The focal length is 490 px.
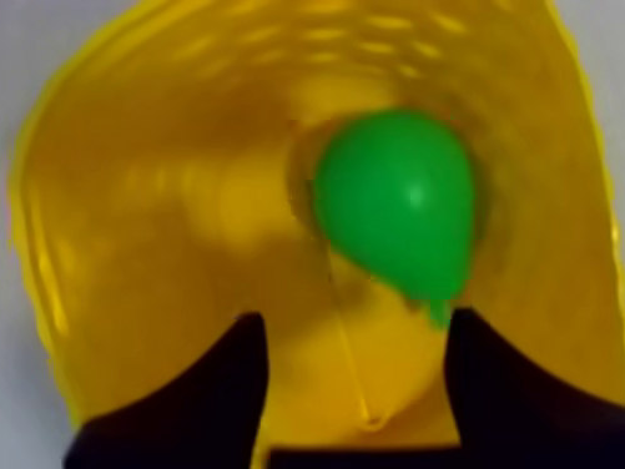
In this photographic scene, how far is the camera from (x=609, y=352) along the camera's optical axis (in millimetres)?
135

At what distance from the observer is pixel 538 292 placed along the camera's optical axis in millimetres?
171

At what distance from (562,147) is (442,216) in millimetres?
55

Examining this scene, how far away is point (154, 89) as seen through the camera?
0.166 metres

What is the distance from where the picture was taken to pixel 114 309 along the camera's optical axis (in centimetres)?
17.7

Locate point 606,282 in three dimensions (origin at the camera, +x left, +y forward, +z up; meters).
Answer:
(-0.095, 0.136, -0.016)

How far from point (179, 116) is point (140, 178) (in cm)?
3.0

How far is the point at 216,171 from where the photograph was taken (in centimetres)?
21.7

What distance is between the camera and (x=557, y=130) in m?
0.144

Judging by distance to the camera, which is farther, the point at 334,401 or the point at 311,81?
the point at 334,401

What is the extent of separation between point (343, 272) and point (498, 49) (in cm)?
12.3

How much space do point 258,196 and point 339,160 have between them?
5.1cm

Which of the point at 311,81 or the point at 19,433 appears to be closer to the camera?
the point at 311,81

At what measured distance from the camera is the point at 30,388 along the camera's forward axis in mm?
258

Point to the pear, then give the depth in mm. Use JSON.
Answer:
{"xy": [396, 200], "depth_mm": 181}

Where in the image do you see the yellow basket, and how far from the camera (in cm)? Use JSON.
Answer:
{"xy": [119, 250], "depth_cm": 18.3}

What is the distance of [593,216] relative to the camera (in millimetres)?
137

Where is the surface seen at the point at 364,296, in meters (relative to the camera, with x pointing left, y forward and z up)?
(-0.025, 0.228, -0.029)

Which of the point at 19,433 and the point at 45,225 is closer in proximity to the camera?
the point at 45,225
